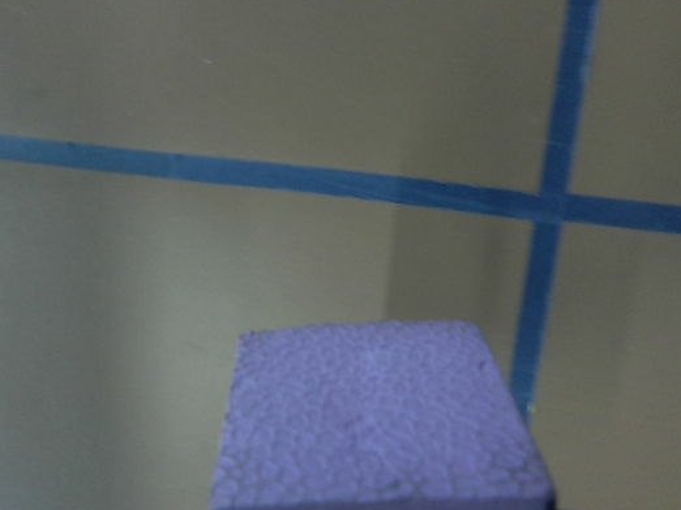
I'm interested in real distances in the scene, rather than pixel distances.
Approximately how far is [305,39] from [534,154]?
0.295ft

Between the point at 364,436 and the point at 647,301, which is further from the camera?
the point at 647,301

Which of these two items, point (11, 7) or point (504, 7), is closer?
point (504, 7)

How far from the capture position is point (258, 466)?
118 millimetres

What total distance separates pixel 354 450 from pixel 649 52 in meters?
0.17

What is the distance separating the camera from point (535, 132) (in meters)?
0.21

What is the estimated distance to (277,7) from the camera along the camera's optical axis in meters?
0.21

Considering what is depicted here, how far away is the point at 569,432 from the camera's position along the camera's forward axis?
0.752ft

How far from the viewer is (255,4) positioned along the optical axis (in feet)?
0.71

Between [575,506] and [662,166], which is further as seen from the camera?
[575,506]

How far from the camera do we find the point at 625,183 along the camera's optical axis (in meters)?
0.21

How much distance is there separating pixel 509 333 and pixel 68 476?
202 mm

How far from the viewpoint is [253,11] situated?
0.22 metres

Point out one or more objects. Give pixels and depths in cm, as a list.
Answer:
- lavender block [378, 431]: 12.7 cm

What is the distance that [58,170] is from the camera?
0.24m

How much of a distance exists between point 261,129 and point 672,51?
141mm

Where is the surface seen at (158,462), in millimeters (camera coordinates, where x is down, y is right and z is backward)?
(90, -79, -260)

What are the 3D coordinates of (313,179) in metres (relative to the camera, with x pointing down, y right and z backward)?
(-0.028, -0.010, -0.224)
